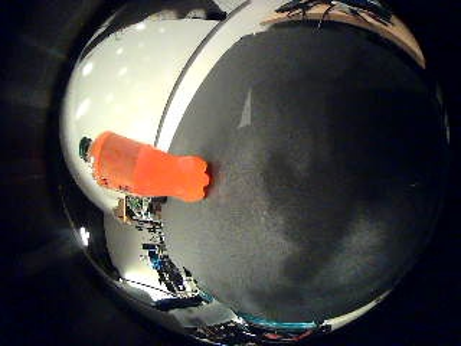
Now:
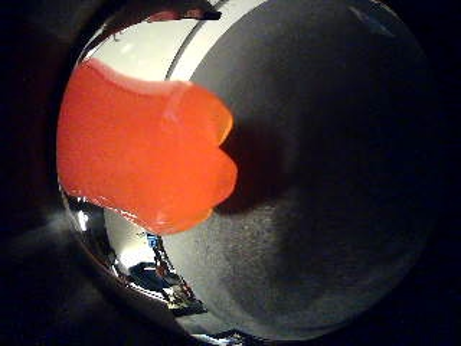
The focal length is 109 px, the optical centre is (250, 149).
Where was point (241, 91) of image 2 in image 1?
[209, 151]
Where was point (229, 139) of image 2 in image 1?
[205, 170]
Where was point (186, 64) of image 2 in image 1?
[180, 99]
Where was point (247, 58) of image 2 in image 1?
[211, 131]
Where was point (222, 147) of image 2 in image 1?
[204, 173]
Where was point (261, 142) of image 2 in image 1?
[211, 171]
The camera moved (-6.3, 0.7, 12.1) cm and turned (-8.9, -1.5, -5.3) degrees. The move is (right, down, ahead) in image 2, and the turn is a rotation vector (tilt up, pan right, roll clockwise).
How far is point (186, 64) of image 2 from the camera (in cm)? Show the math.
Match in image 1: (180, 99)
Lens distortion: too large to triangulate
Depth by eye ≈ 46.4 cm
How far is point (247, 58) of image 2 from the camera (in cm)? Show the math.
Match in image 1: (211, 131)
Lens distortion: too large to triangulate
Depth by eye ≈ 7.7 cm
